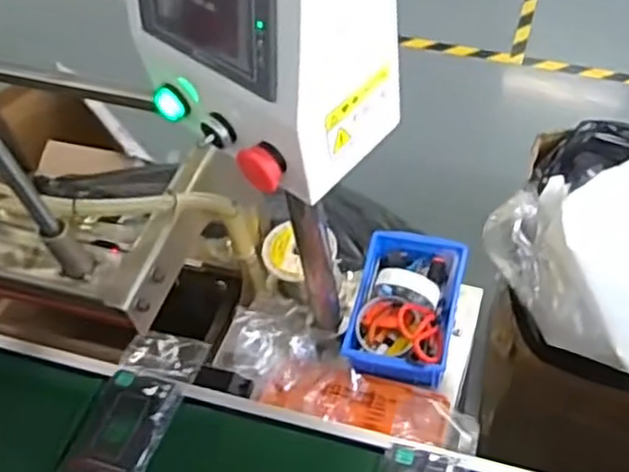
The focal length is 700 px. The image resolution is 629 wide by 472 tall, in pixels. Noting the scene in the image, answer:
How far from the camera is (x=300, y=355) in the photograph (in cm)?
91.1

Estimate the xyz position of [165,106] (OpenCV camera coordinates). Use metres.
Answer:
(-0.121, -0.105, 0.616)

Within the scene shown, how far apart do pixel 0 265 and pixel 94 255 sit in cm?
9.7

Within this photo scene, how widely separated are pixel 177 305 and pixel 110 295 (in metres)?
0.554

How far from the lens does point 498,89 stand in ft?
7.530

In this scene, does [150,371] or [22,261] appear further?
[150,371]

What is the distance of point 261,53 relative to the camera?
50.0 cm

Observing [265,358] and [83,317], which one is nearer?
[265,358]

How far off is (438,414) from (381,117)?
424mm

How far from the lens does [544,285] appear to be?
1085 millimetres

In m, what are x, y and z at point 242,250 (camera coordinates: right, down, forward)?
(-0.087, 0.020, 0.895)

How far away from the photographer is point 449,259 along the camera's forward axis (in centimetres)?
92.7

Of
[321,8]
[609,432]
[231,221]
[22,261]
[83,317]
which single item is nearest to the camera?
[321,8]

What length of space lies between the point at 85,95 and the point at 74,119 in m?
0.066

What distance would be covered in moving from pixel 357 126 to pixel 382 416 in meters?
0.415

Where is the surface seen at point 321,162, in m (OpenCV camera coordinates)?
(0.007, -0.057, 0.566)

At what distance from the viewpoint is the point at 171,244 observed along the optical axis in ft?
2.459

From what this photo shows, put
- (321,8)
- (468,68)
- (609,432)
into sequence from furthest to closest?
1. (468,68)
2. (609,432)
3. (321,8)

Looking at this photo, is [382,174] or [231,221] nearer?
[231,221]

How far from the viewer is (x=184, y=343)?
0.877 meters

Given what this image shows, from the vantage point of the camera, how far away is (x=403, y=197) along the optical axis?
250.2 cm

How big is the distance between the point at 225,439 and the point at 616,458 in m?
0.957

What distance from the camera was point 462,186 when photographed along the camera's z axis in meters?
2.456
